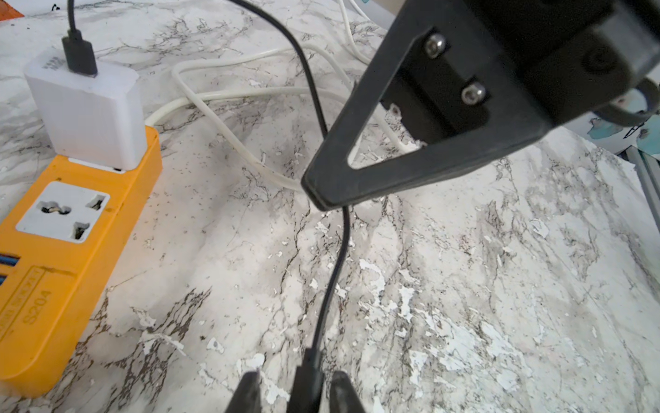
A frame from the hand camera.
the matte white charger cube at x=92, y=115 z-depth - 0.155 m
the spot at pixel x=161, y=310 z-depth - 0.173 m
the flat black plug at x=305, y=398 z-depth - 0.090 m
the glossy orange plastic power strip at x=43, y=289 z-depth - 0.130 m
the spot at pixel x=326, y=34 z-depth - 0.492 m
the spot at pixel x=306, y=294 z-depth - 0.214 m
